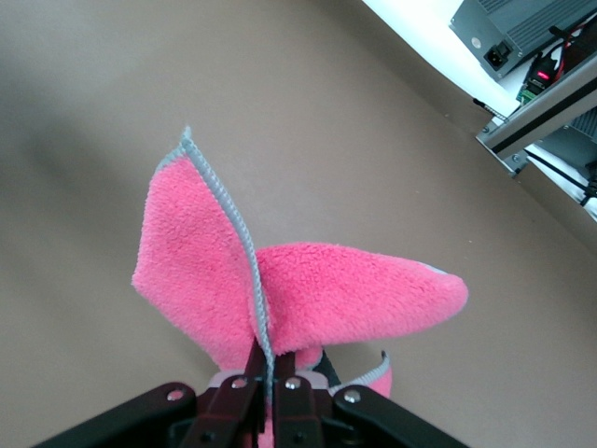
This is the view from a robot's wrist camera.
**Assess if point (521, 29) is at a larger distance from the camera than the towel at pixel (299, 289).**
yes

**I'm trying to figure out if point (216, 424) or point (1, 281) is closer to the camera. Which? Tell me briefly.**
Point (216, 424), I think.

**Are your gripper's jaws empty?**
No, they're holding something.

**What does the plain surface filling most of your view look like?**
Smooth, greyish-beige surface

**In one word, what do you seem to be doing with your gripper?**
Holding

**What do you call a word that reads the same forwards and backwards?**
A palindrome

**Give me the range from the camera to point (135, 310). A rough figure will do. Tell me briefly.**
17 in.

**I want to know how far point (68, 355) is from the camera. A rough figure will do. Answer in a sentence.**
Its depth is about 16 in.

